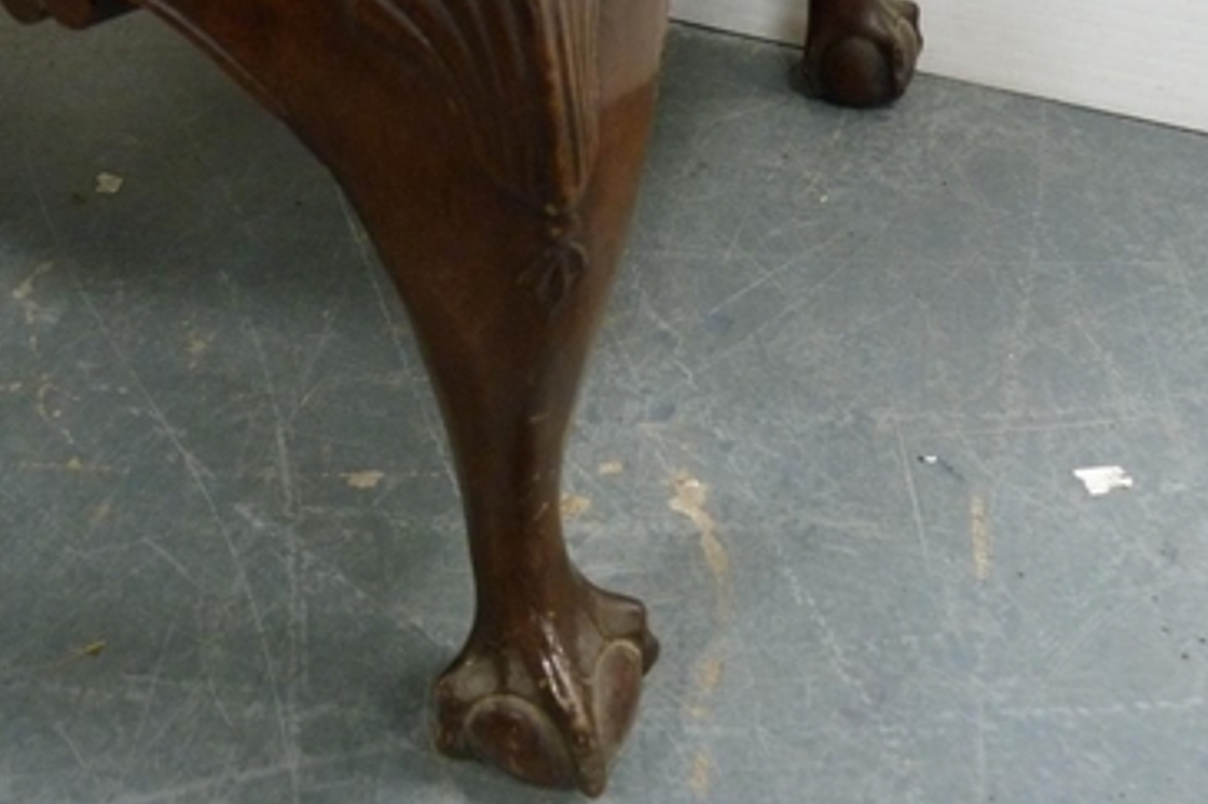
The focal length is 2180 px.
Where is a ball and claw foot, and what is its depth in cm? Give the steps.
Pixel: (551, 693)
Edges: (451, 756), (650, 630)
Apparent size = sqrt((650 - 451)^2 + (756 - 630)^2) = 236 px
Physical size: about 9.6 cm
Distance = focal length * physical size / apparent size = 2180 * 9.6 / 236 = 88.7 cm
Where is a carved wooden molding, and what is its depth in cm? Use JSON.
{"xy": [504, 28], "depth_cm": 70.9}
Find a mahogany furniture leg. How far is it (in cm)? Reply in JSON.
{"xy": [508, 272], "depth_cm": 76.5}
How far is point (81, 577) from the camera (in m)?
1.016
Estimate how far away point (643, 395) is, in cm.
110.3
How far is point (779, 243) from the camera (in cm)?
121.3
